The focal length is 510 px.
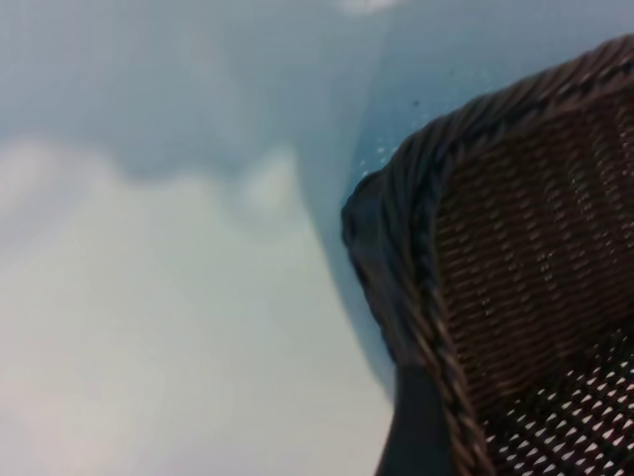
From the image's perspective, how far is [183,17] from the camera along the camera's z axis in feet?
0.778

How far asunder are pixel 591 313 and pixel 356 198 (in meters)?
0.189

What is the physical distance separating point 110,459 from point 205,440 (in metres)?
0.042

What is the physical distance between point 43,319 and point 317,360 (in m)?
0.132

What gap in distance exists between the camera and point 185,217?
23.9 cm

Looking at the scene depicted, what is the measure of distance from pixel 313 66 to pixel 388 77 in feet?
0.152

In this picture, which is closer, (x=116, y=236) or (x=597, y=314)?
(x=116, y=236)

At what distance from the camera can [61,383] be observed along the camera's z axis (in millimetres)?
217

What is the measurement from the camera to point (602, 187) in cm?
32.9

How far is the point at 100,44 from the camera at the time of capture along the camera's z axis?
22.1 cm

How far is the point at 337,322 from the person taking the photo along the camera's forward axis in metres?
0.278

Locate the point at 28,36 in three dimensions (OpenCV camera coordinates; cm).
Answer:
(-11.8, -7.6, 20.8)

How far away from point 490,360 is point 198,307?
0.178 meters

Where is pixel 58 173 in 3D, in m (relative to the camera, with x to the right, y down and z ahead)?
(-0.109, -0.021, 0.214)

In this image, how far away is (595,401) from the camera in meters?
0.332

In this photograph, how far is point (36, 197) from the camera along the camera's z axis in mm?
210

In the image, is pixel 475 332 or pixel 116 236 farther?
pixel 475 332

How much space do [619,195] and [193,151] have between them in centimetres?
26.9

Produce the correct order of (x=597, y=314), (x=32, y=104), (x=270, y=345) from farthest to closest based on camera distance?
(x=597, y=314) > (x=270, y=345) > (x=32, y=104)

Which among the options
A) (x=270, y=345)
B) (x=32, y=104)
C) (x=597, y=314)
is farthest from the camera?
(x=597, y=314)

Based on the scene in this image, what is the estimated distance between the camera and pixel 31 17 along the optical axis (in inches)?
8.18

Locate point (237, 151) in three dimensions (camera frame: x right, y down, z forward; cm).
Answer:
(-4.2, -3.6, 25.0)
